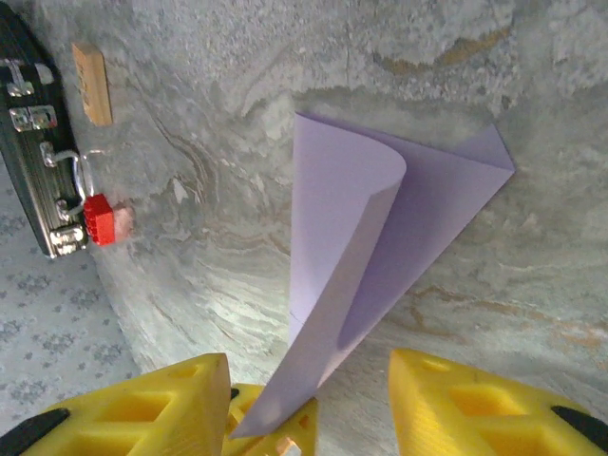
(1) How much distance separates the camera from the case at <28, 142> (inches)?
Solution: 17.0
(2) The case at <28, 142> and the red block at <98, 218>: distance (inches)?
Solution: 4.8
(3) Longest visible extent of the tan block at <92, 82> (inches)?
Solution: 2.5
